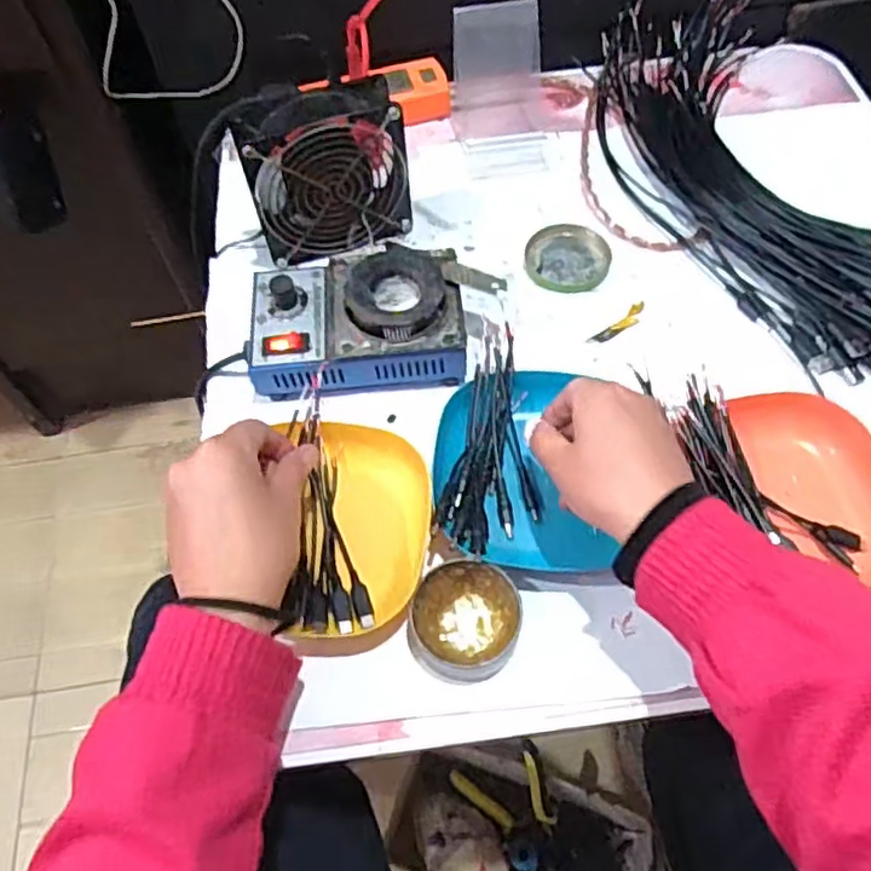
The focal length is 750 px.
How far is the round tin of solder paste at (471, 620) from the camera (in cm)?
43.6
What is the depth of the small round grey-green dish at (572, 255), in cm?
59.3
